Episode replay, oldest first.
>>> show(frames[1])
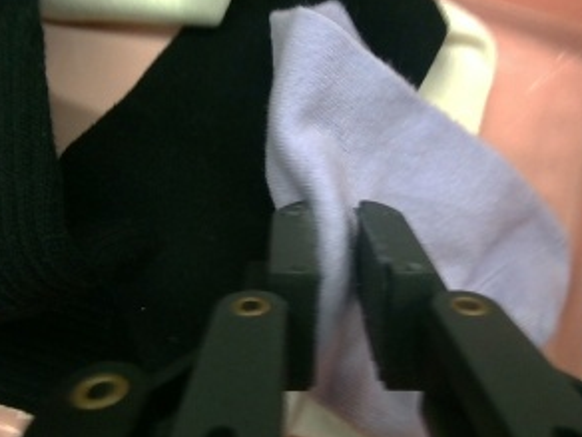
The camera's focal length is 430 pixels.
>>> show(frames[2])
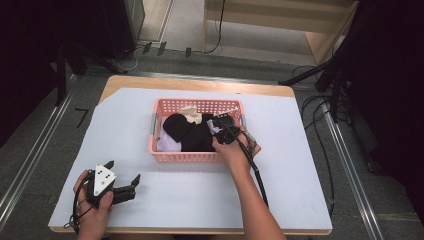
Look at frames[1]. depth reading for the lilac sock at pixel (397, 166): 10.8 cm
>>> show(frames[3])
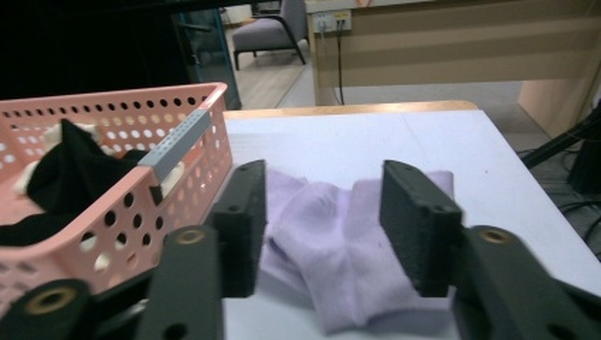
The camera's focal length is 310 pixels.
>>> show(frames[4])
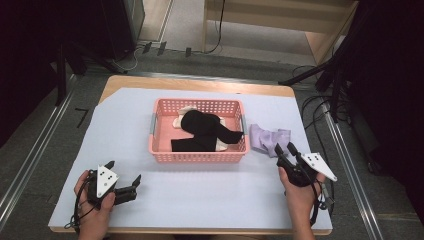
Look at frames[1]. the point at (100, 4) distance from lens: 14.5 cm
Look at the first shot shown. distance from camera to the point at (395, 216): 9.4 cm
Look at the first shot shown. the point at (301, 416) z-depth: 10.5 cm
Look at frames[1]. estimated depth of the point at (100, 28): 15.3 cm
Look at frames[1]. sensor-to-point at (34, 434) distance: 5.0 cm
